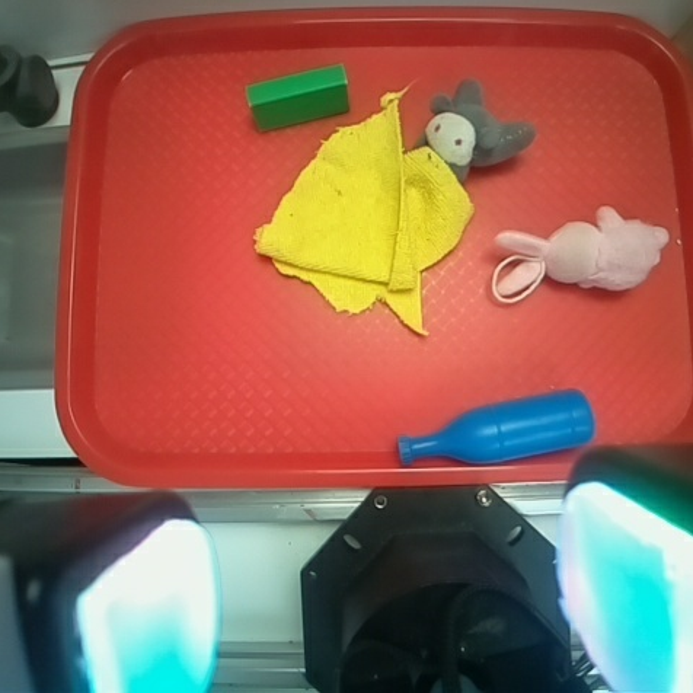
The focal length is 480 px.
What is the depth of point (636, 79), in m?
0.32
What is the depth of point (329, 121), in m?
0.31
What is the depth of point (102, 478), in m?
0.28
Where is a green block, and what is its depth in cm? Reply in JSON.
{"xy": [315, 95], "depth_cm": 28.6}
